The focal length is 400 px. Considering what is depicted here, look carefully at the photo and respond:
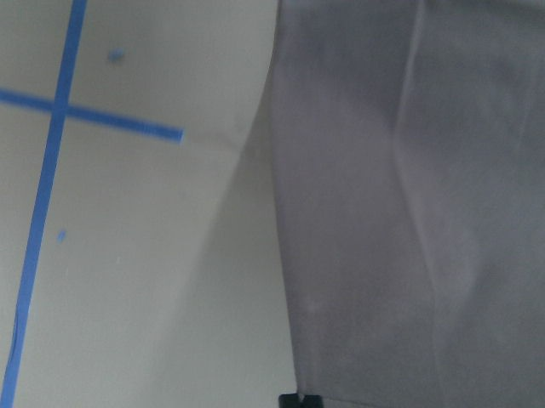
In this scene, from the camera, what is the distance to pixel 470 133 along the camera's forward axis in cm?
30.5

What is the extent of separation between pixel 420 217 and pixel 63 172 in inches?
10.71

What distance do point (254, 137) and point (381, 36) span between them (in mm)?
123

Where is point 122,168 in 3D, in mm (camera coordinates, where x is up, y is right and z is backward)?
(29, -115, -302)

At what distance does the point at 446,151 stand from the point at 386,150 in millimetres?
48

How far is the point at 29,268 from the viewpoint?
0.302 metres

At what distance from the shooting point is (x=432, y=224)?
0.301m

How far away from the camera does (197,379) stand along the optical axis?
1.049 feet

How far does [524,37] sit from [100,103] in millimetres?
332

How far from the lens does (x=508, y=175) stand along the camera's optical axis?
1.008 ft

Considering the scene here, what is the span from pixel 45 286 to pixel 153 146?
0.136 metres

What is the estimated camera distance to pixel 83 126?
11.71 inches

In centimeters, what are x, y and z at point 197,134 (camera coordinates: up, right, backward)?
(5.5, -5.8, -30.4)

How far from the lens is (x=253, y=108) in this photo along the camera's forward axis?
304 mm

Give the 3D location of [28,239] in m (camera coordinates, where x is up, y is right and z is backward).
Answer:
(-0.025, -0.185, -0.300)

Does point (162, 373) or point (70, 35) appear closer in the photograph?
point (70, 35)

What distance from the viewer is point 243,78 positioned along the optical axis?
0.303 meters

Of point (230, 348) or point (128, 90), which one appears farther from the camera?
point (230, 348)

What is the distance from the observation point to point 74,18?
0.958 feet

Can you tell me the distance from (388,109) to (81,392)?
1.070 feet
